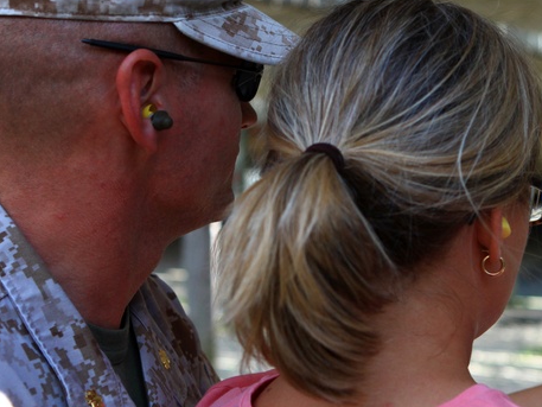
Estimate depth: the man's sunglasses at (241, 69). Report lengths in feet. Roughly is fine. 5
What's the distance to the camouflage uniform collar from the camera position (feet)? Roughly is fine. 4
